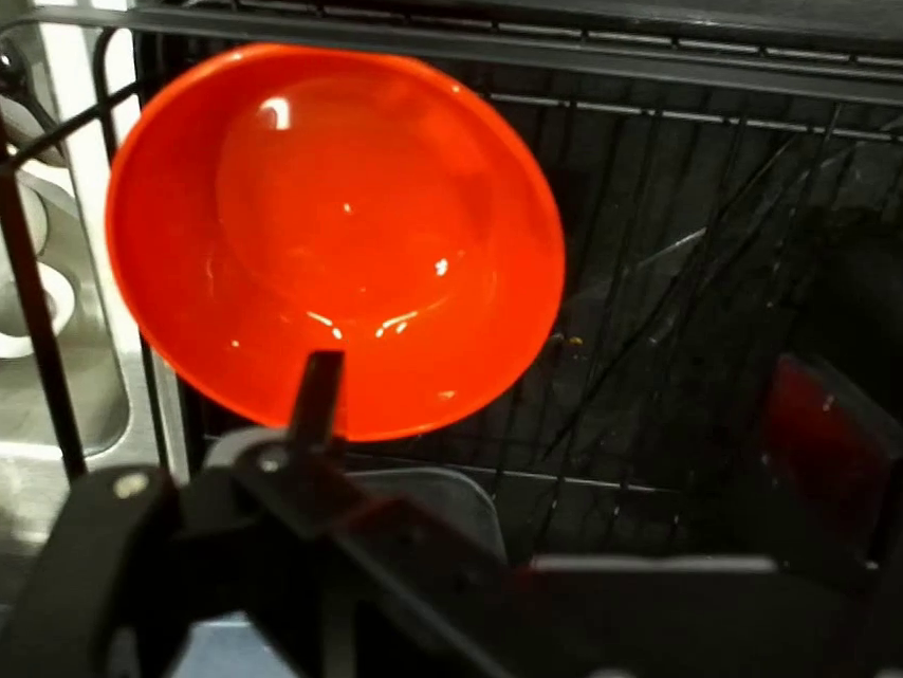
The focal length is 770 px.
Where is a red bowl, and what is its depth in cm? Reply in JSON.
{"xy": [334, 211], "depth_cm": 27.5}
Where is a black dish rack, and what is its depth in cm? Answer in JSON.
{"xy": [742, 145], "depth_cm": 27.0}
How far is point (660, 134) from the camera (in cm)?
27.0
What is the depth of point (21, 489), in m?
0.449
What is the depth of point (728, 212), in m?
0.284
